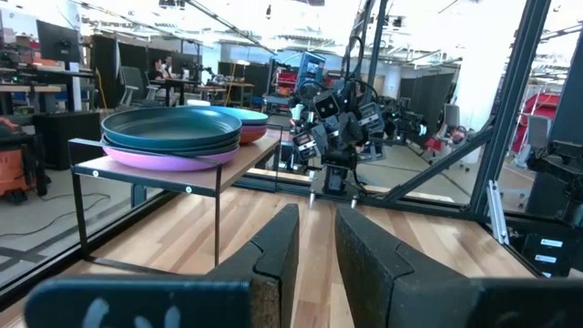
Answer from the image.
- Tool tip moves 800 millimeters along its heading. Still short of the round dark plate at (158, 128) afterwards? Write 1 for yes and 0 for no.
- 0
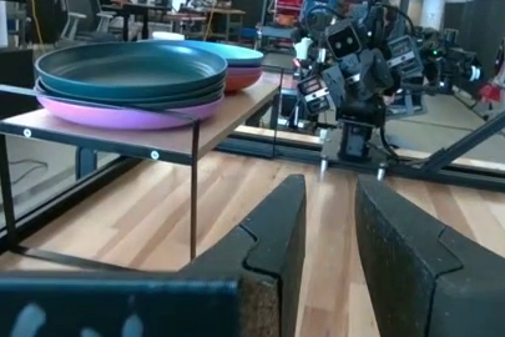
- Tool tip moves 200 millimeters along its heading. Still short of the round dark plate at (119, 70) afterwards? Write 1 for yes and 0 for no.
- 1
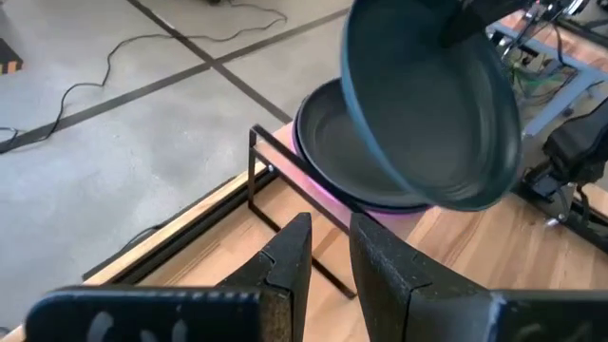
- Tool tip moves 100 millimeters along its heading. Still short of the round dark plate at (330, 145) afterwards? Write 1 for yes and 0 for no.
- 1
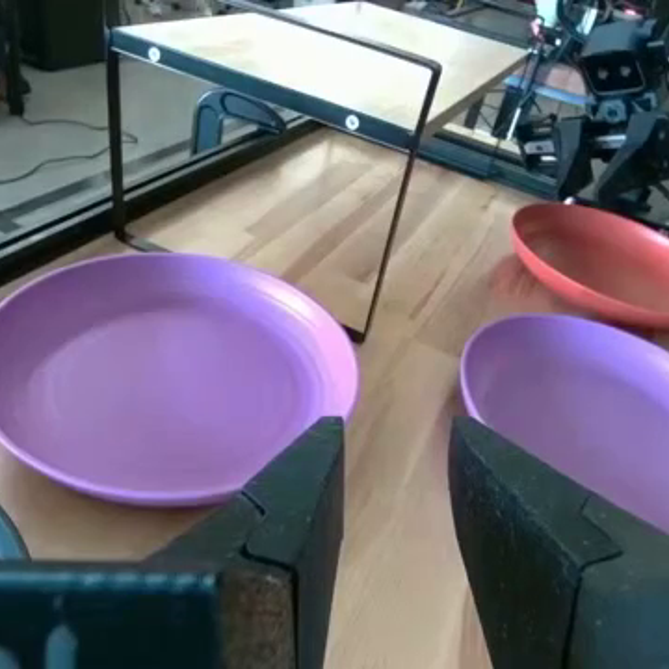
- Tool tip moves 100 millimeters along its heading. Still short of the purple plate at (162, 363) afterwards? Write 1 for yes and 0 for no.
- 1
